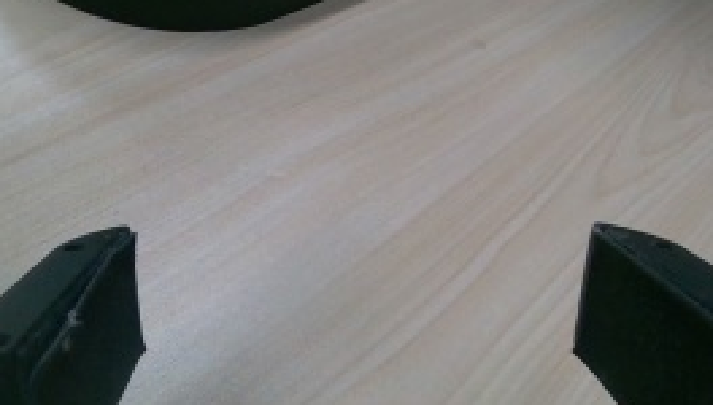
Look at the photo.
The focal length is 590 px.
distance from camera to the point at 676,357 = 7.9 cm.
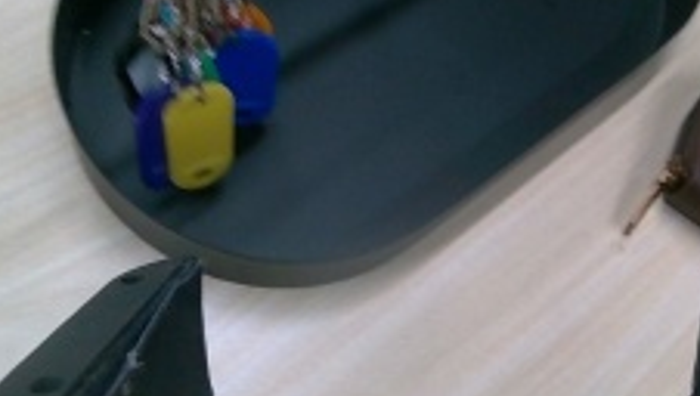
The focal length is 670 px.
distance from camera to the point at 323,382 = 22.2 cm.
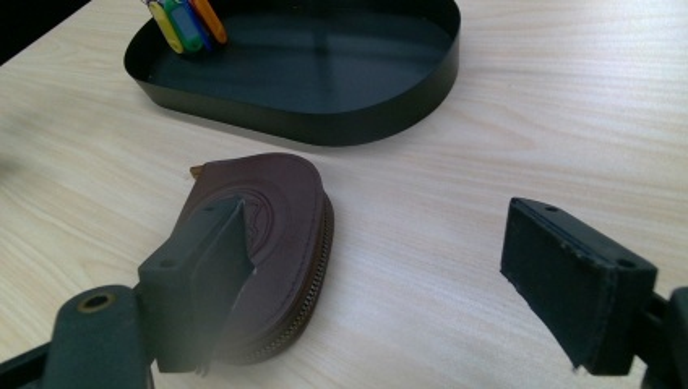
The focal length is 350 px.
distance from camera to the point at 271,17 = 34.2 cm.
